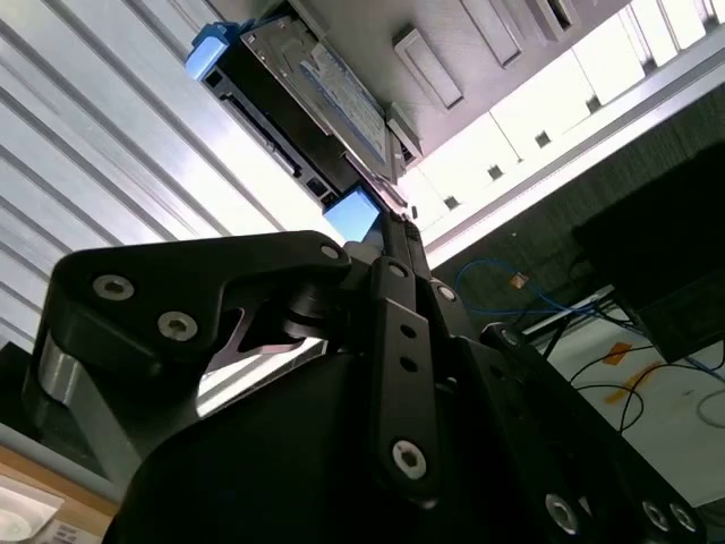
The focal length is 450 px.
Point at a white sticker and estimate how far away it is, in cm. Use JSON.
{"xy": [341, 96], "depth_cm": 21.8}
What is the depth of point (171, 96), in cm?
31.3
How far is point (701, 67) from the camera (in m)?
0.296
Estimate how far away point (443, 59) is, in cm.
28.8
